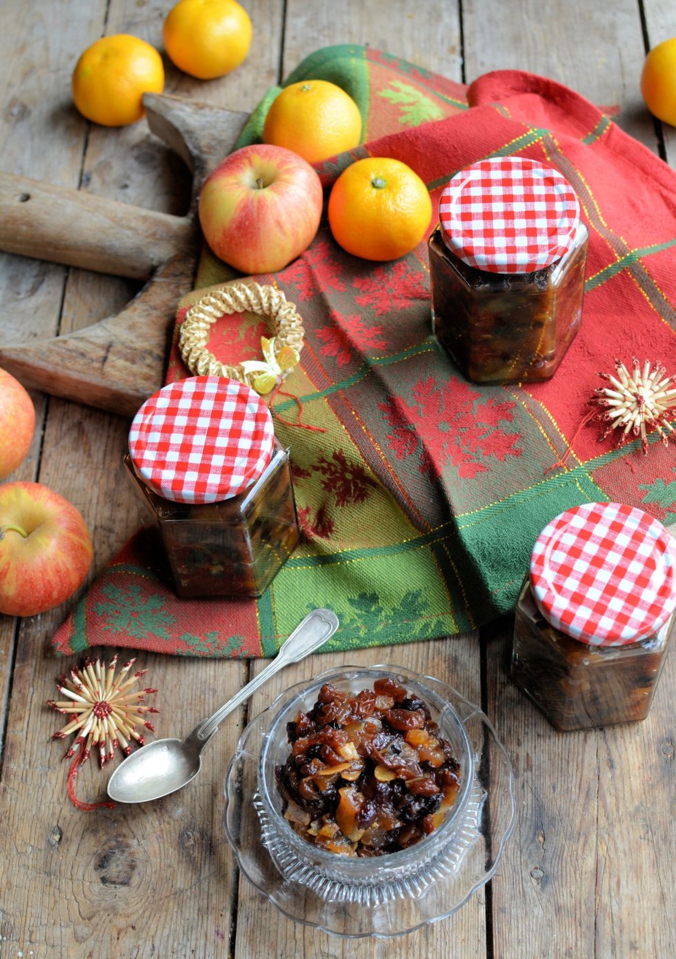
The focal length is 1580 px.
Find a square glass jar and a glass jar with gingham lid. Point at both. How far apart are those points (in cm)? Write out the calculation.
Square glass jar: pixel (597, 616), depth ≈ 69.3 cm
Glass jar with gingham lid: pixel (508, 270), depth ≈ 75.9 cm
Difference in the image plane ≈ 16.4 cm
Depth difference = 75.9 - 69.3 = 6.6 cm
Straight-line distance = √(difference in the image plane² + depth difference²) = √(16.4² + 6.6²) = 17.7 cm
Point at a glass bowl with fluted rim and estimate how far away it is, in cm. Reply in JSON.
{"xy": [388, 875], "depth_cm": 70.2}
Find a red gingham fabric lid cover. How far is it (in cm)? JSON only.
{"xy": [203, 439], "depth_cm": 75.3}
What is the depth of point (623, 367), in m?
0.82
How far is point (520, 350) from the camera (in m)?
0.81
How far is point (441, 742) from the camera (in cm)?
73.1
